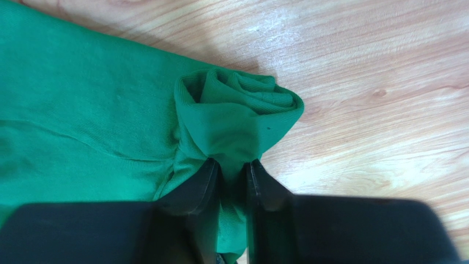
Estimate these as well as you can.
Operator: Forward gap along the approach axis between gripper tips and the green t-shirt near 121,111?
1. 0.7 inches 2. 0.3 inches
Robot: 1
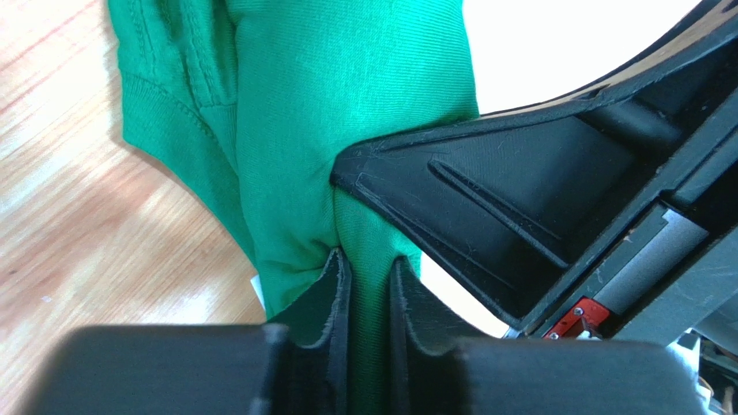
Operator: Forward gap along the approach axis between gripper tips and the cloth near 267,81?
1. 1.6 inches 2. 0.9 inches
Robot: 2
